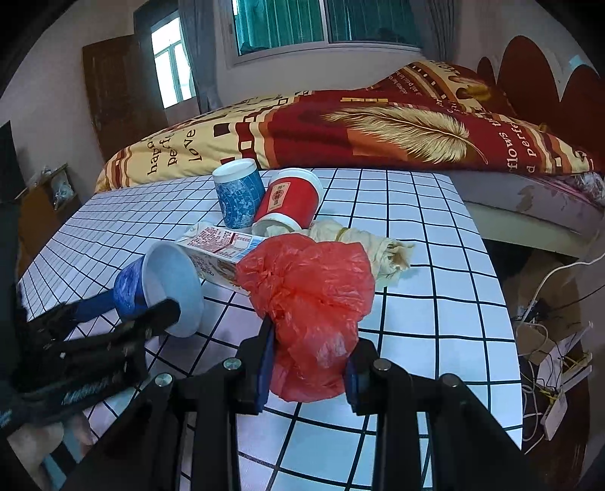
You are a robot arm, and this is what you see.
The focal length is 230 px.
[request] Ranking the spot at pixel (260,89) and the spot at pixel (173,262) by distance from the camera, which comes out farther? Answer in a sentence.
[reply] Of the pair the spot at pixel (260,89) and the spot at pixel (173,262), the one farther out is the spot at pixel (260,89).
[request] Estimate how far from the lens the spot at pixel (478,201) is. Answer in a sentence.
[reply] In camera coordinates, the spot at pixel (478,201) has a depth of 40.6 cm.
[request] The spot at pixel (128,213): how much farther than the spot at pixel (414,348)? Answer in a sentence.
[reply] The range offset of the spot at pixel (128,213) beyond the spot at pixel (414,348) is 26.3 cm.
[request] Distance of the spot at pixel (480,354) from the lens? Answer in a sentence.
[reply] The camera sees the spot at pixel (480,354) at a depth of 13.1 cm.
